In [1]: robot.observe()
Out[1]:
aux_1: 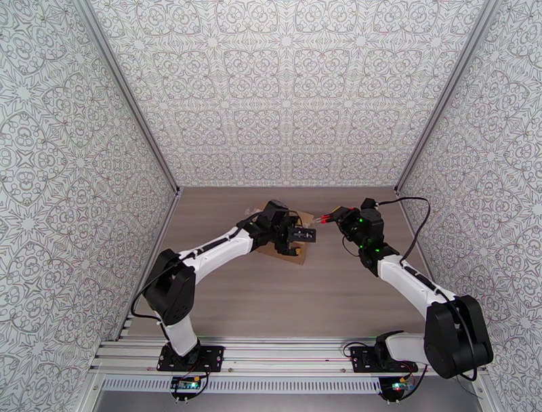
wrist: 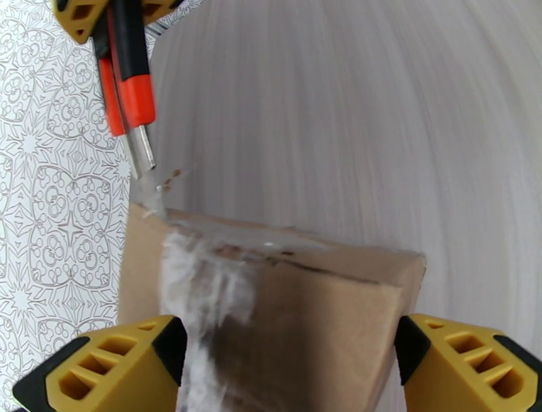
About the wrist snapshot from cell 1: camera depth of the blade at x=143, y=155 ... 10.6 cm
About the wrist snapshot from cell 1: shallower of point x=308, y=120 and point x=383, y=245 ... point x=383, y=245
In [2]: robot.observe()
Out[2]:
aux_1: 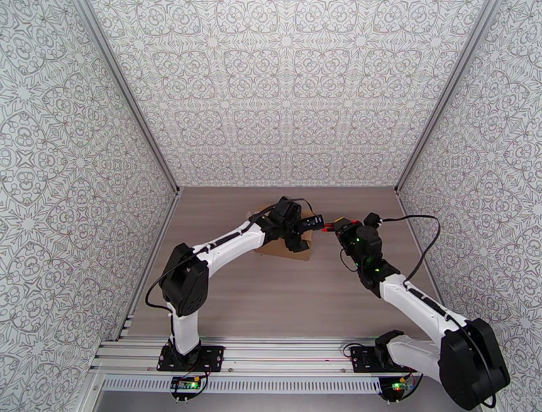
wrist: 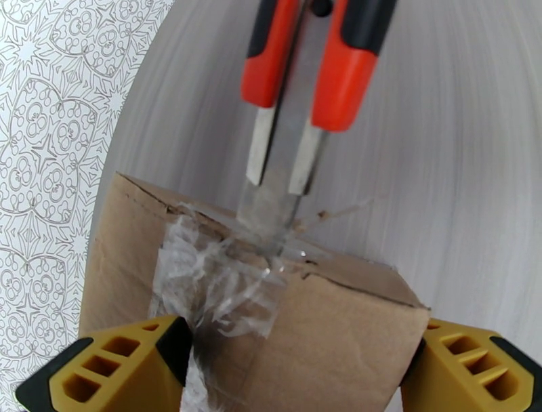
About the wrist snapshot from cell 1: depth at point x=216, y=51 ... 37.9 cm
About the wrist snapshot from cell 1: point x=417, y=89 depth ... 22.0 cm
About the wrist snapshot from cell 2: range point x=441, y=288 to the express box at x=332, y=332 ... 17.4 cm
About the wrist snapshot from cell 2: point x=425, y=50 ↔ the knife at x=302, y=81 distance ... 25.2 cm
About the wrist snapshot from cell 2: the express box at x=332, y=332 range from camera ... 6.9 cm
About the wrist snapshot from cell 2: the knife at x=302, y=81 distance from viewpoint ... 6.5 cm
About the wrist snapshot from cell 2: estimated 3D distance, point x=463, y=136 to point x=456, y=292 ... 13.3 cm
